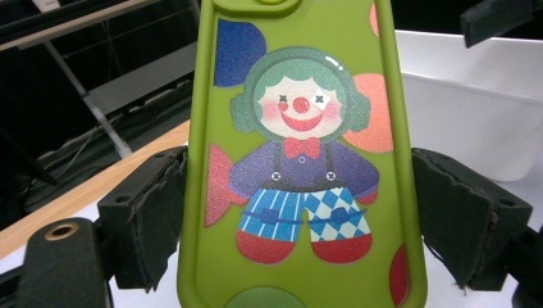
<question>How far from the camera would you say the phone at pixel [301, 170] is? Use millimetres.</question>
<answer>About 85 millimetres.</answer>
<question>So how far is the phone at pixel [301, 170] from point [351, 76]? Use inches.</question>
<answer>About 1.4 inches.</answer>
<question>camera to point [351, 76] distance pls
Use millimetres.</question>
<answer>About 93 millimetres.</answer>
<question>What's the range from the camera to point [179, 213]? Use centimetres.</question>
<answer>About 8.0 centimetres.</answer>
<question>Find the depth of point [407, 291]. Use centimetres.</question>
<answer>About 7.8 centimetres.</answer>
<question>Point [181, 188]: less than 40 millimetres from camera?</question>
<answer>No.</answer>
